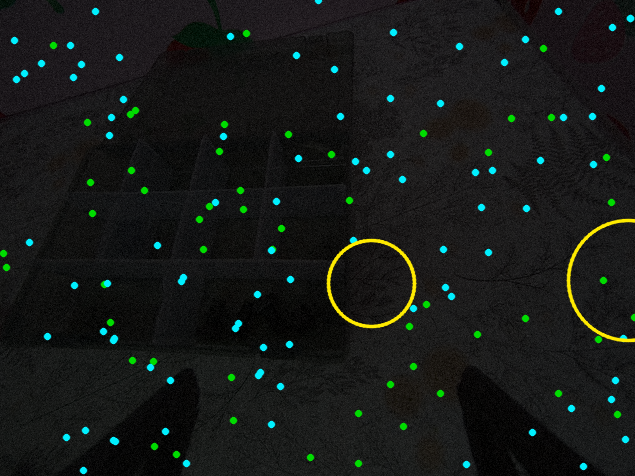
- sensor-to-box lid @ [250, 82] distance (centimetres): 38.5
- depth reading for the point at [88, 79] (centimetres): 44.4
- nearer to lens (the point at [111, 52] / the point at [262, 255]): point at [262, 255]
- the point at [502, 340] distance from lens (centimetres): 21.8
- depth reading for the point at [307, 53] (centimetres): 38.7
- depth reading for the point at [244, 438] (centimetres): 22.6
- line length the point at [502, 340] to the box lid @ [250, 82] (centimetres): 41.7
